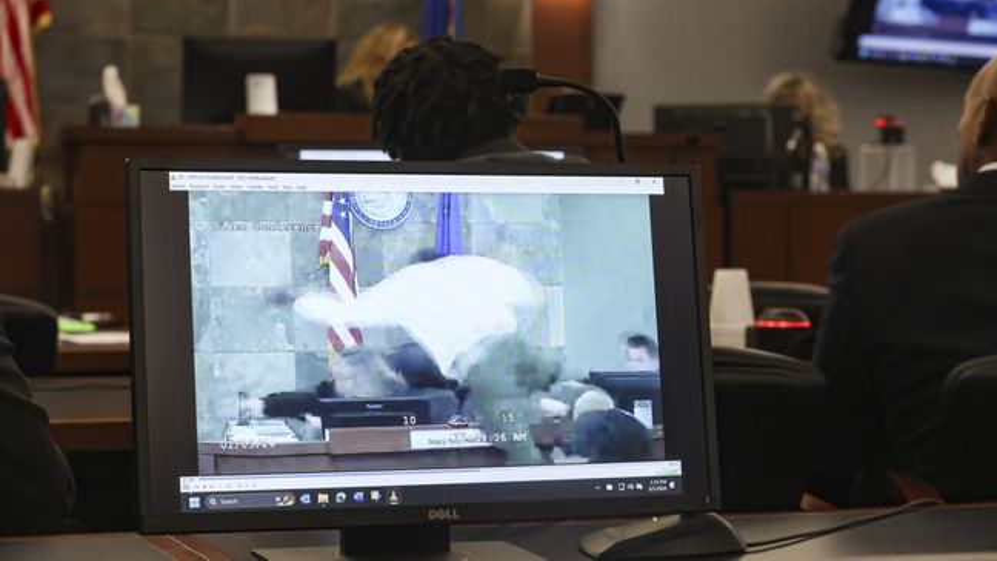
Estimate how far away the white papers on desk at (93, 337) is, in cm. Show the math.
Endpoints: (58, 337), (129, 337)
Real size: about 14.2 cm
Apparent size = 129 - 58 = 71 px
Focal length: about 1770 px
Distance = focal length * real size / apparent size = 1770 * 14.2 / 71 = 354.0 cm
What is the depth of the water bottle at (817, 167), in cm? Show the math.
Endpoints: (819, 142), (818, 192)
Real size: about 21.7 cm
Apparent size = sqrt((819 - 818)^2 + (192 - 142)^2) = 50 px
Distance = focal length * real size / apparent size = 1770 * 21.7 / 50 = 768.2 cm
